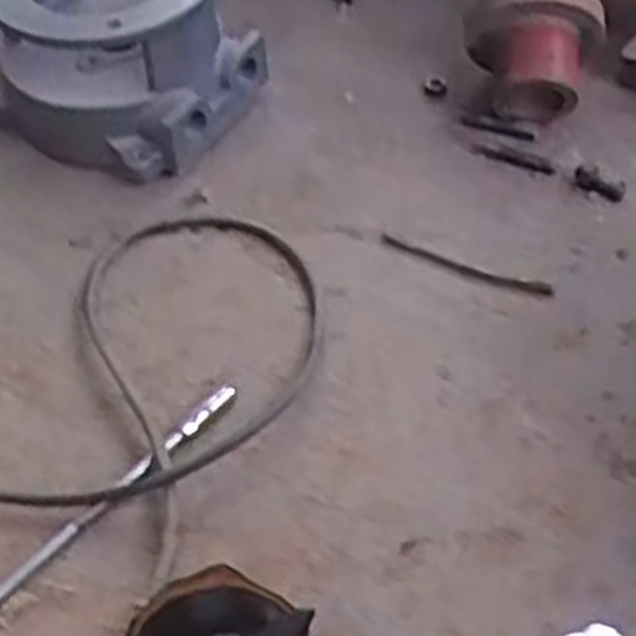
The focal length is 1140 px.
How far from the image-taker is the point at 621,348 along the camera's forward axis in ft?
2.67

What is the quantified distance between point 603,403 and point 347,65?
0.43 m

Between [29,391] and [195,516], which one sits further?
[29,391]

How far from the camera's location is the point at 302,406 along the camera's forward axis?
2.636 ft

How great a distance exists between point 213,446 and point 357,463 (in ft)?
0.33

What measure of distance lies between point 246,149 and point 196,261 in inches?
5.17

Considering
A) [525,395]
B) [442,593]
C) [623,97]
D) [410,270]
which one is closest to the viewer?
[442,593]

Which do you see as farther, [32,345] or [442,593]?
[32,345]

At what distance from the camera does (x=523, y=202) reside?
0.92 meters

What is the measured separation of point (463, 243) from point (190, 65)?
0.900 ft

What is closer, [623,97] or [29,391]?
[29,391]

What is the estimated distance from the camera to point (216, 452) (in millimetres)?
780

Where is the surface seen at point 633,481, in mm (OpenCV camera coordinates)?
(208, 107, 734)

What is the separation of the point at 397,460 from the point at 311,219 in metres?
0.25

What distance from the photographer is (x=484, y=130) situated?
0.98 m

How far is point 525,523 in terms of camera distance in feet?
2.35

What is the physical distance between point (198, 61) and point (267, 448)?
1.185 feet

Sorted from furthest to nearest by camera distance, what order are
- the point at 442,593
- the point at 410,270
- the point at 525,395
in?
the point at 410,270, the point at 525,395, the point at 442,593

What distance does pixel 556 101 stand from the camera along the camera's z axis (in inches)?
37.42

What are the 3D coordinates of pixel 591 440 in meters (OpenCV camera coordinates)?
(0.186, 0.084, 0.763)

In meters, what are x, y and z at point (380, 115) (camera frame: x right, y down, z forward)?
(0.056, -0.180, 1.020)

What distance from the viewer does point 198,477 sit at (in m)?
0.76

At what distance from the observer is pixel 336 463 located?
2.508 ft
